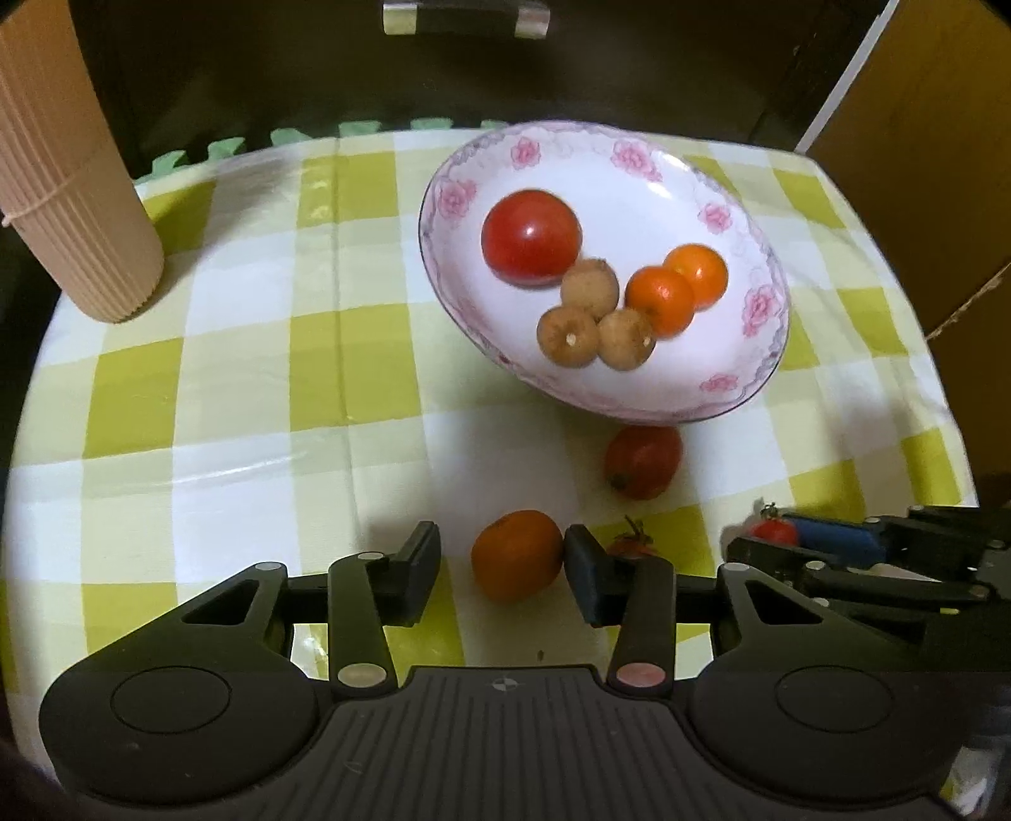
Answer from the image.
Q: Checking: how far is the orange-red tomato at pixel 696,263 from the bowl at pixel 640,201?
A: 2.7 inches
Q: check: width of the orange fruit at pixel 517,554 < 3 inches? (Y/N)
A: Y
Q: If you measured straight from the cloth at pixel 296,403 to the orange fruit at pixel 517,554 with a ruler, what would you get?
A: 4.3 inches
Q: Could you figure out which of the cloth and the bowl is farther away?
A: the bowl
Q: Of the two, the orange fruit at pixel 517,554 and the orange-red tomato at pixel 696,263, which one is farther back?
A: the orange-red tomato
